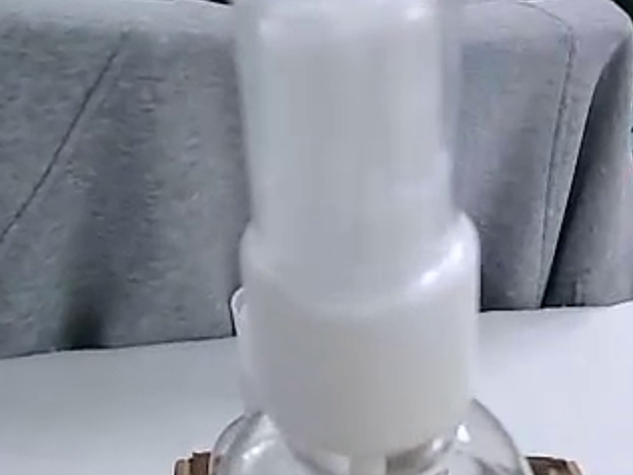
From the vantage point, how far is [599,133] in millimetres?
471

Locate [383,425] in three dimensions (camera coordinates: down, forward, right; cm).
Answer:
(2.1, 9.8, 0.7)

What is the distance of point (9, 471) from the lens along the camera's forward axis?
37.9cm

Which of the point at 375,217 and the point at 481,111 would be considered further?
the point at 481,111

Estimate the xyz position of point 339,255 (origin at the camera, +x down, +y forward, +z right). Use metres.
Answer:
(0.002, 0.092, 0.002)

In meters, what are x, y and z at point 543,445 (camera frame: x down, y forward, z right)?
(0.095, 0.406, 0.104)

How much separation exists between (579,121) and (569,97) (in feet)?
0.051

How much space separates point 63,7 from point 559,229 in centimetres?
27.5

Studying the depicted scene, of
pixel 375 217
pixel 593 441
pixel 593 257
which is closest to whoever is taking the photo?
pixel 375 217

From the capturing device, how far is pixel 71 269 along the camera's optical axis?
0.466 meters

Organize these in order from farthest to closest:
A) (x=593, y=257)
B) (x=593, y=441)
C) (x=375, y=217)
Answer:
(x=593, y=257) > (x=593, y=441) > (x=375, y=217)

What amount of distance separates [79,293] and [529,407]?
0.777 feet

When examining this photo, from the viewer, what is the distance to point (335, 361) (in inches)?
3.78

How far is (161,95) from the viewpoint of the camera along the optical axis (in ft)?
1.408

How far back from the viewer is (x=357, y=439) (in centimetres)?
9.9

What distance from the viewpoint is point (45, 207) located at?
1.468ft

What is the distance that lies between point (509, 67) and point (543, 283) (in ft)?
0.434

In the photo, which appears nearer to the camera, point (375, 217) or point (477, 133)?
point (375, 217)

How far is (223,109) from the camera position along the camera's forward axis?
0.441 m

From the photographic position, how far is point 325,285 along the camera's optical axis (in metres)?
0.093

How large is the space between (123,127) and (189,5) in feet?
0.209

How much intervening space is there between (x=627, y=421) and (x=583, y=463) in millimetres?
41
